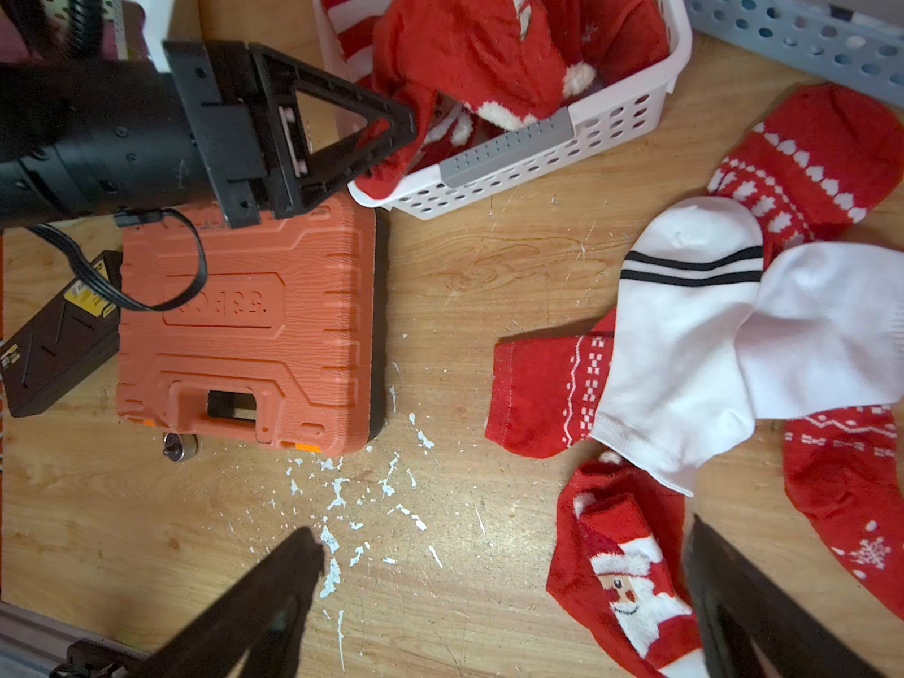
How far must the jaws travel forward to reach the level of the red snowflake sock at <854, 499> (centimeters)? ~7.7 cm.
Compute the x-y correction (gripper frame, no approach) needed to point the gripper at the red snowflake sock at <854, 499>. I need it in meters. 0.180 m to the right, 0.072 m down.
